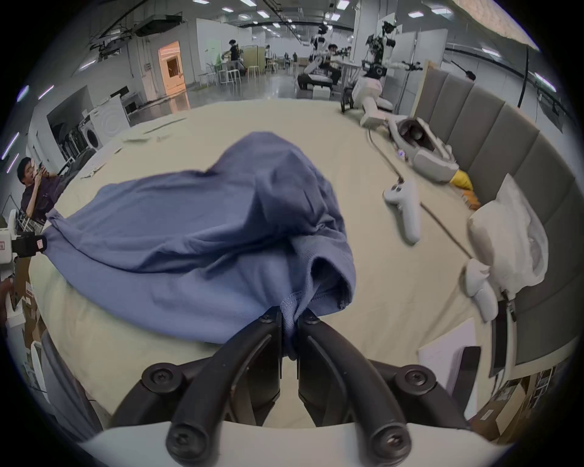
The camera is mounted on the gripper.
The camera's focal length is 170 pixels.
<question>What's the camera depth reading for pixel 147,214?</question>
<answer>Around 22.2 centimetres.</answer>
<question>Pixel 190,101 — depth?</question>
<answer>Pixel 190,101 sits about 266.3 centimetres away.</answer>
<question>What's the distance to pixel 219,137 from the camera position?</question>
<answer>Estimated at 40.3 centimetres.</answer>
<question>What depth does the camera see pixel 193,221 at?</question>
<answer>Around 21.7 centimetres.</answer>
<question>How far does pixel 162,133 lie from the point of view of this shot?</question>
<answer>The depth is 47.0 centimetres.</answer>
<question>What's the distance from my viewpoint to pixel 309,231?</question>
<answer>That's 12.8 centimetres.</answer>
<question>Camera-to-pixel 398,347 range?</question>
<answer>Approximately 15.7 centimetres.</answer>
